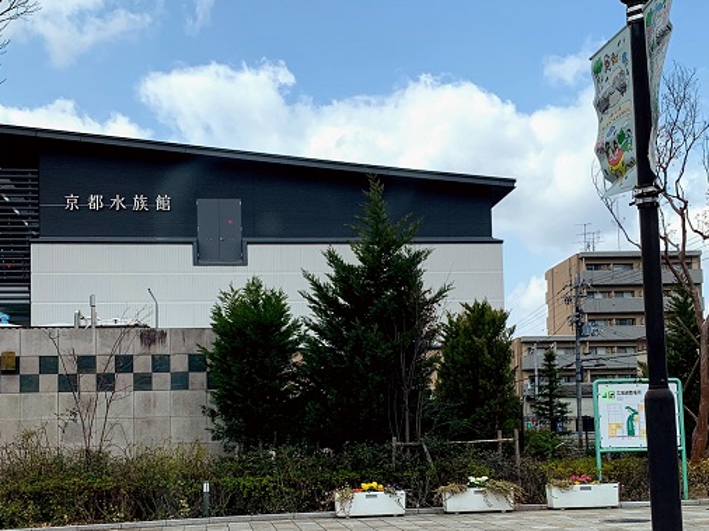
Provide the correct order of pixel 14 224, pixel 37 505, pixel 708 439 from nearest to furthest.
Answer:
pixel 37 505 → pixel 708 439 → pixel 14 224

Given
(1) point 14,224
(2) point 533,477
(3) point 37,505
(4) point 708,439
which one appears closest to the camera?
(3) point 37,505

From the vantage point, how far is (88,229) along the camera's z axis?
37491 mm

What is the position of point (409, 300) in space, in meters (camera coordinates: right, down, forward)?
(1.12, 0.73, 19.71)

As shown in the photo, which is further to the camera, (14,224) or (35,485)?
(14,224)

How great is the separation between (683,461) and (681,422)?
4.18 feet

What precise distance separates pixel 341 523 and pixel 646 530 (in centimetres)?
515

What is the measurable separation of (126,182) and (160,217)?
1.84m

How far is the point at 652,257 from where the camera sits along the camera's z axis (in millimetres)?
5592

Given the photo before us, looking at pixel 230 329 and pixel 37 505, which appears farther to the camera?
pixel 230 329

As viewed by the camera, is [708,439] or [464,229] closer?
[708,439]

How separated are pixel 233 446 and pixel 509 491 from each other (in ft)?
18.9

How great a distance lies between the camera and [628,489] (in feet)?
66.9

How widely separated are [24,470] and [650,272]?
14.7m

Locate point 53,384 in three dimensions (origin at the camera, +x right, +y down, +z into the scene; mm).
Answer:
(-6208, 2464, 19826)

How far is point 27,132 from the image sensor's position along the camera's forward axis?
3668 cm

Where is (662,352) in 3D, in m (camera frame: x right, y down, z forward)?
(1.71, 0.49, 5.40)

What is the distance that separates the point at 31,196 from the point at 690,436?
2599 centimetres

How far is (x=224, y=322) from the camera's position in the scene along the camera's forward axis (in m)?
20.2

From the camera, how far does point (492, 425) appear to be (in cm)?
2515

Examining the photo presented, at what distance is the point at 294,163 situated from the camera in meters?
38.7

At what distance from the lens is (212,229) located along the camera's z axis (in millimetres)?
38082

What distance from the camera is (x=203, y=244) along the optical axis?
37.9 meters
